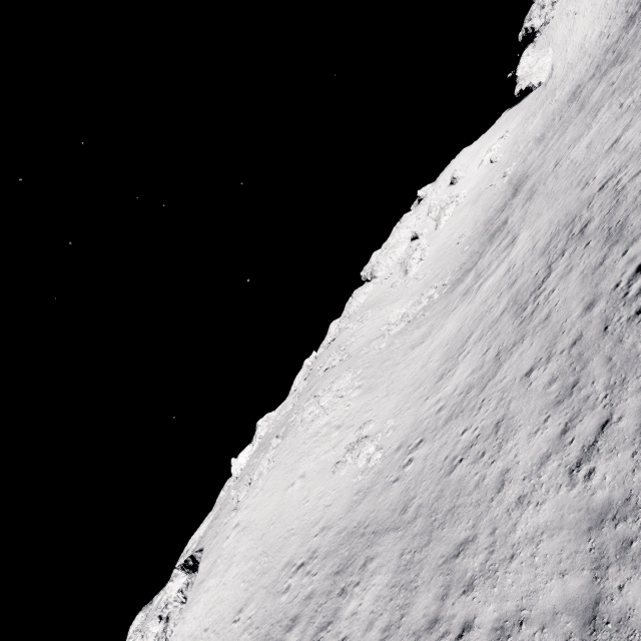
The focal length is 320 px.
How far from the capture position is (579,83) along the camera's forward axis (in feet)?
161

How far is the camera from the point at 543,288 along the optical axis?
627 inches

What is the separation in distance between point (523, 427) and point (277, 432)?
106 ft

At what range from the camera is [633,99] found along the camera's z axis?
24.1 m

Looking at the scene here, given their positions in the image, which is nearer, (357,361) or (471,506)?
(471,506)

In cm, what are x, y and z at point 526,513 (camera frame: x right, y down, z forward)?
(525, 492, 817)

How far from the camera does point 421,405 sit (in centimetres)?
1933

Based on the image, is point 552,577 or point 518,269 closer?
point 552,577

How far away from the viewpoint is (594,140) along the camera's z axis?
25422mm

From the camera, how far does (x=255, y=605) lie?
17344mm

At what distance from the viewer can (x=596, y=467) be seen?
24.2ft

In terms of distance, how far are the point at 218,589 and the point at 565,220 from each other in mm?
33452

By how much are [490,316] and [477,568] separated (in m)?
14.6

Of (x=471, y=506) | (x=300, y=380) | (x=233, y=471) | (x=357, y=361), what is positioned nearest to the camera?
(x=471, y=506)

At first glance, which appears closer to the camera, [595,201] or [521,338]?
[521,338]

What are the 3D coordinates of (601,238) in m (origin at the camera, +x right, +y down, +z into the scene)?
(12.34, -3.59, 14.08)

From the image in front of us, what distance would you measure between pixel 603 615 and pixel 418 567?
581 centimetres

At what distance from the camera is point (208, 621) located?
67.3ft

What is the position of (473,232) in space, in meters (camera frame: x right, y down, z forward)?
(22.32, -12.81, 46.84)

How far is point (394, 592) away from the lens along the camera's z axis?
1034cm

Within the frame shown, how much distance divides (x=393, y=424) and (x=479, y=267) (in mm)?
18104

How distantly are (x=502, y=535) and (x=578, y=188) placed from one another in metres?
22.6

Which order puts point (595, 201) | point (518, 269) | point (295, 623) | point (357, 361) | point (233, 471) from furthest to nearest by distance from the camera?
point (233, 471)
point (357, 361)
point (518, 269)
point (595, 201)
point (295, 623)
